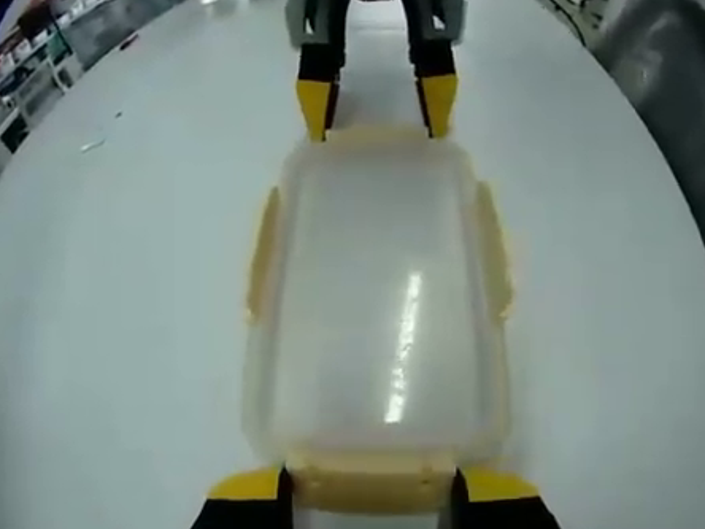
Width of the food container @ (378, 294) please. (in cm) 12
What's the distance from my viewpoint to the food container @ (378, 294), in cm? 16
